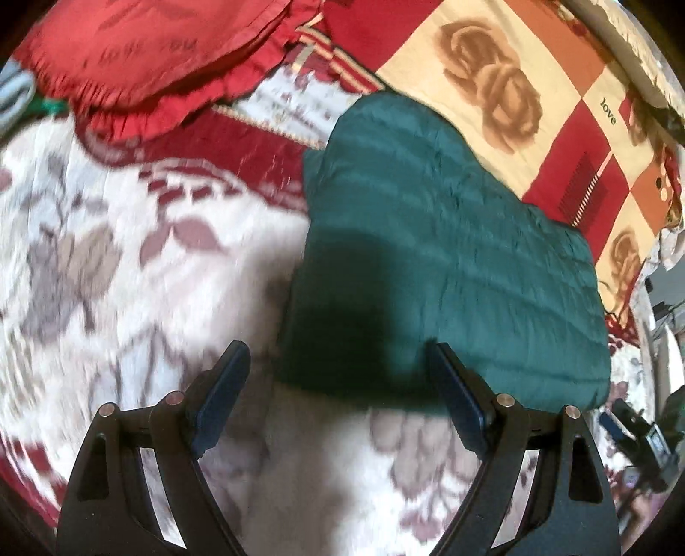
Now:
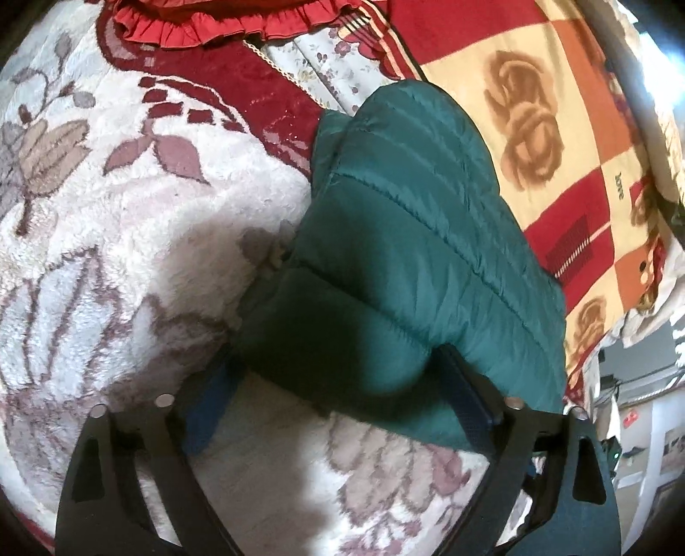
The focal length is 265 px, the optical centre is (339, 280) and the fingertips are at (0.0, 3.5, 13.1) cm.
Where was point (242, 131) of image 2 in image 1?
[240, 195]
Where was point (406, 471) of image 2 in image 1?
[449, 445]
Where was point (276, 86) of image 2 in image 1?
[257, 139]
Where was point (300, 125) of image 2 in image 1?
[290, 168]
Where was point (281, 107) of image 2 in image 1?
[268, 157]
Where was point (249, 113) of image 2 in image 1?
[242, 173]
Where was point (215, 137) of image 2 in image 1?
[220, 208]
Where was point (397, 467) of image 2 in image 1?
[440, 443]
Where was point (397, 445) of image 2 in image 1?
[435, 424]
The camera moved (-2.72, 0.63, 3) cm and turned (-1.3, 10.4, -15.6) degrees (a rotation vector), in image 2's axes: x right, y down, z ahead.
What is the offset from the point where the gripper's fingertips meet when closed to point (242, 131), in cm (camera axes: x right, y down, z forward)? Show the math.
Same point in image 1: (240, 195)
Lens distortion: too large to triangulate
Depth ≈ 17.7 cm
Right of the camera ≈ -7.7 cm
Down from the camera ≈ -11.9 cm
Offset = (right, down, depth) − fingertips = (-7.7, -11.9, 17.7) − (0.0, 3.5, 13.1) = (-7.7, -15.4, 4.6) cm
Between the fingers? no
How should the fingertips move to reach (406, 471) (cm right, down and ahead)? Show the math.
Same point in image 1: (449, 445)
Lens distortion: large, but it has little effect on this depth
With the camera's turn undone = (449, 445) rotated by (1.3, -10.4, 15.6) degrees = (352, 446)
Disparity in x = 352 − 406 = -54 px
Pixels from centre = 352 − 339 = 13 px
Depth = (focal length × move right − pixels from centre × move ahead) ÷ disparity = (265 × (-2.72) − 13 × 3) ÷ (-54) = (-720.8 − 39) ÷ (-54) = -759.8 ÷ (-54) = 14.1 cm
Right of the camera ≈ 4.6 cm
Down from the camera ≈ 12.9 cm
Offset = (right, down, depth) − fingertips = (4.6, 12.9, 14.1) − (0.0, 3.5, 13.1) = (4.6, 9.4, 1.0) cm
Between the fingers? no
